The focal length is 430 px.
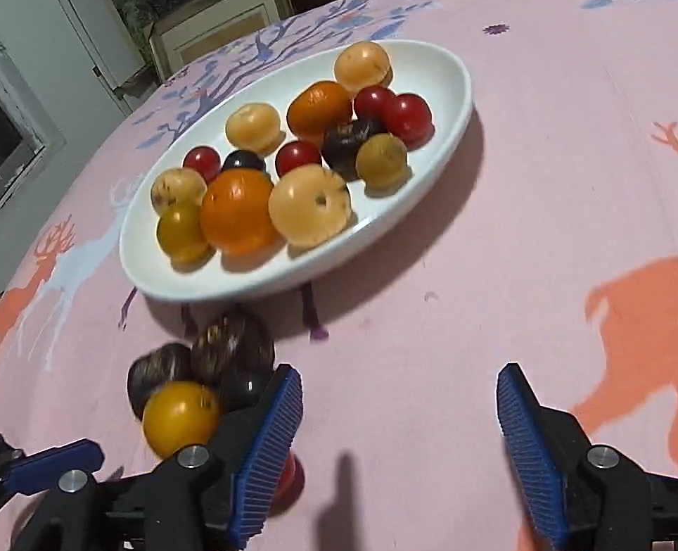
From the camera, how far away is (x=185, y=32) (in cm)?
139.1

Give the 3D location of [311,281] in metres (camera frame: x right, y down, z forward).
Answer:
(-0.014, 0.003, 0.223)

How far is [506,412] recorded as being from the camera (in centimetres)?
10.8

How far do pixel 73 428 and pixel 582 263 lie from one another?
1.003ft

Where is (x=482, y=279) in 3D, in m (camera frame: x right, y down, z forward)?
(0.062, 0.002, 0.179)

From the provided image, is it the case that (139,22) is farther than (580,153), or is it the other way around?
(139,22)

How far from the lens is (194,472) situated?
0.075 meters

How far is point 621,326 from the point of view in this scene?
0.448 ft

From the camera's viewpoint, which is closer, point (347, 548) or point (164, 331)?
point (347, 548)

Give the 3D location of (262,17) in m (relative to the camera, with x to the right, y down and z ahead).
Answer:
(-0.290, -0.869, 1.281)

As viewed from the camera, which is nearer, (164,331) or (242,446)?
(242,446)

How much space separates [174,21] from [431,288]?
5.541 feet

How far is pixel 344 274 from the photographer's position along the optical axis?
21.7cm

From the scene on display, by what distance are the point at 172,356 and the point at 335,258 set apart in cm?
9.7

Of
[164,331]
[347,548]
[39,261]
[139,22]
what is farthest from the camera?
[139,22]

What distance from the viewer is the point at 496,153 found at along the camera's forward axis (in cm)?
22.7

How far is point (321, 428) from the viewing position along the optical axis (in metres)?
0.168

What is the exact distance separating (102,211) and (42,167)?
1158 millimetres

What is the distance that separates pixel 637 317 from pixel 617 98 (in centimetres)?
16.4

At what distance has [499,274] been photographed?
0.177 meters

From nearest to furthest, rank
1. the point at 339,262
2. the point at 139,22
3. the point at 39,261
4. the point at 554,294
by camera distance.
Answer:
the point at 554,294, the point at 339,262, the point at 39,261, the point at 139,22

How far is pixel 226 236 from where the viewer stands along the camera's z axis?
0.739 ft

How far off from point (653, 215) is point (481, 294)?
0.297 ft
